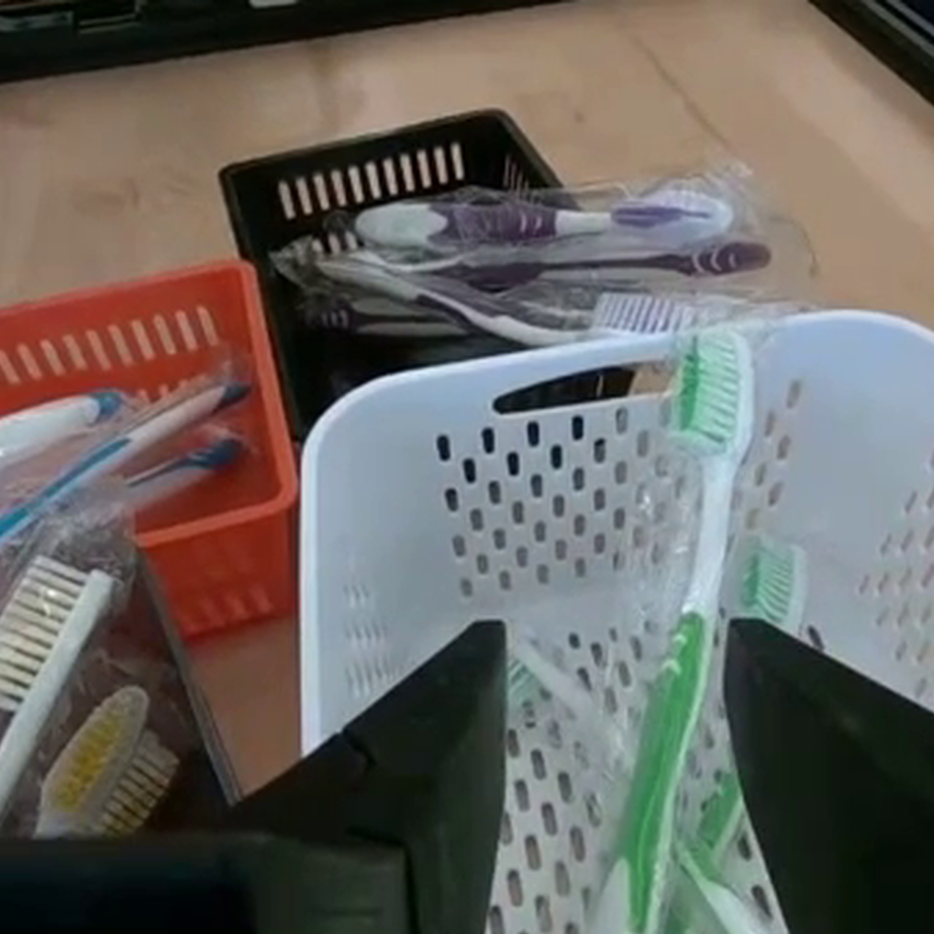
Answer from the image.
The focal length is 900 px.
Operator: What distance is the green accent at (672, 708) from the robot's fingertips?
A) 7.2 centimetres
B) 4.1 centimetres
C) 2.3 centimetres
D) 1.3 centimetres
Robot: A)
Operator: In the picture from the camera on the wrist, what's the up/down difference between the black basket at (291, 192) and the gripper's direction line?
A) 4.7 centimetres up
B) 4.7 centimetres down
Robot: A)
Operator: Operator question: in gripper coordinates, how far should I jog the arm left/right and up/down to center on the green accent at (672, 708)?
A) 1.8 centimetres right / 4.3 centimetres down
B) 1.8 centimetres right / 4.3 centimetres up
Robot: A)
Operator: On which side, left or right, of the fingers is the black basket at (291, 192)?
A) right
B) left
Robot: B)
